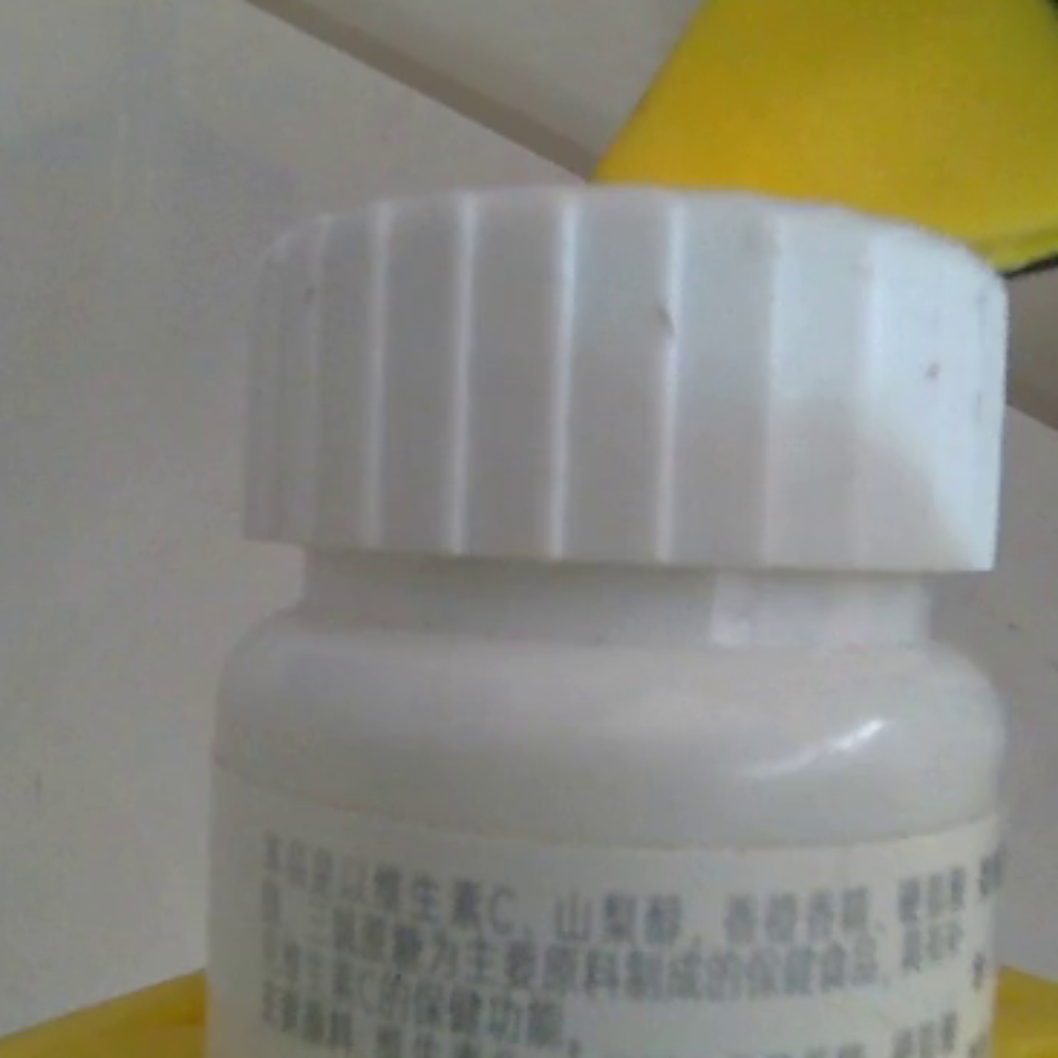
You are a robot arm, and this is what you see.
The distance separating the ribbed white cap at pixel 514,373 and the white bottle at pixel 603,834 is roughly 0.8 in.
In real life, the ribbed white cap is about 1.6 in long.
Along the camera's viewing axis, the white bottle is 1.9 in out.
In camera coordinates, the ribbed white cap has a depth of 2.0 in.
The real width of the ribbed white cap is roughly 0.7 in.
